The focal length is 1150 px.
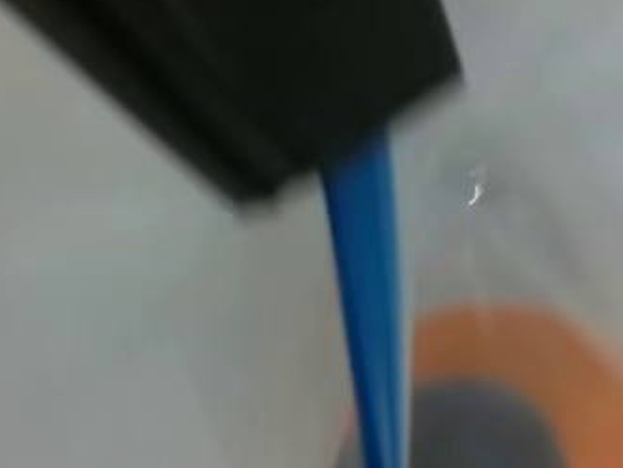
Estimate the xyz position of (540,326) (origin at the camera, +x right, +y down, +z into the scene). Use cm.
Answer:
(6.1, 2.5, 30.4)

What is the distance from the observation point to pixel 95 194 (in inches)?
11.20

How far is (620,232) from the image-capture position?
31.2 cm

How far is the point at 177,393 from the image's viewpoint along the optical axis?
0.927 feet

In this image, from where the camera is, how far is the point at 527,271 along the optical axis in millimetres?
306

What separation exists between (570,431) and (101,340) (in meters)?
0.125

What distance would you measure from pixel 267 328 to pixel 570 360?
3.25 inches

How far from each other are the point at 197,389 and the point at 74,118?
0.237 ft

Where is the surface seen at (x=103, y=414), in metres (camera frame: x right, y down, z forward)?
(-0.050, 0.043, 0.278)

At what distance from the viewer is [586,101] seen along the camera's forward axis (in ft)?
1.032

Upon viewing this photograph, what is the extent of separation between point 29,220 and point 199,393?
0.191 ft

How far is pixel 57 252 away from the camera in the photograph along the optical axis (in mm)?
281

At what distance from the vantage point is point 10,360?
0.904ft

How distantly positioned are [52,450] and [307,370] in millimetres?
65

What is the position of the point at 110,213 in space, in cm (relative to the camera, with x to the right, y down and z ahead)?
(-4.9, -0.5, 28.5)

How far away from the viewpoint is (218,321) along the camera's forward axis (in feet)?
0.941

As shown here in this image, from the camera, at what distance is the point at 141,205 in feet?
0.940

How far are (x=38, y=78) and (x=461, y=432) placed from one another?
0.451 ft
